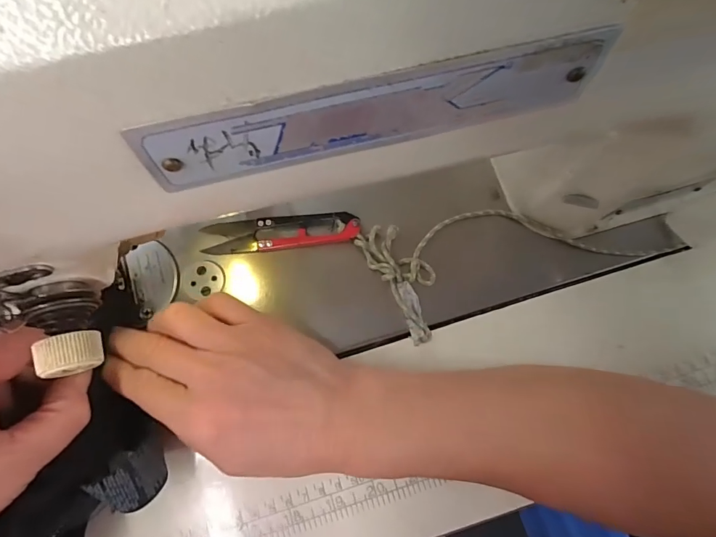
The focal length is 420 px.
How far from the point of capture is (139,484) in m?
0.219

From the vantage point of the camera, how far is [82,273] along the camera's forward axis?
15.2 centimetres

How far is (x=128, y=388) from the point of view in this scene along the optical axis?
0.755 ft

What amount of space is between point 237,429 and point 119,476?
6.2 cm

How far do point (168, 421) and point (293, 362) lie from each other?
0.227 feet

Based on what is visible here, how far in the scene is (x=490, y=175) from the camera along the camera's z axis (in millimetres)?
295

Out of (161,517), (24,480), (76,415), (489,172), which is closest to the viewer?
(24,480)

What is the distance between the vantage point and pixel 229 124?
3.48 inches

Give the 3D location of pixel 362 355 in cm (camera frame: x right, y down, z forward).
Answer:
(0.3, 5.4, 26.0)

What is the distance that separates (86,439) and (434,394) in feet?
0.592

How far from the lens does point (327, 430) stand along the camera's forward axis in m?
0.217

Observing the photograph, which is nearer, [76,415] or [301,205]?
[76,415]

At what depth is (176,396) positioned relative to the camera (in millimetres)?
220

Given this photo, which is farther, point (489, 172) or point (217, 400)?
point (489, 172)

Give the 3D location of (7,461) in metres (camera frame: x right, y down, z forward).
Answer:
(-0.148, 0.082, 0.179)

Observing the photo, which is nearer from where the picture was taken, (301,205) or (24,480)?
(24,480)

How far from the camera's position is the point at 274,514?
25.1 cm

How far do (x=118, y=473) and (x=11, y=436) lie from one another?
0.051 meters

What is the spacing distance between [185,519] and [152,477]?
4.4 cm

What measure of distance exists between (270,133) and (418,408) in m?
0.174

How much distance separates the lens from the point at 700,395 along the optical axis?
9.02 inches

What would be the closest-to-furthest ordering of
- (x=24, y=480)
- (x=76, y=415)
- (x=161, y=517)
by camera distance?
(x=24, y=480) < (x=76, y=415) < (x=161, y=517)

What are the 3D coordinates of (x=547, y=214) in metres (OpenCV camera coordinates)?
(0.128, -0.037, 0.285)
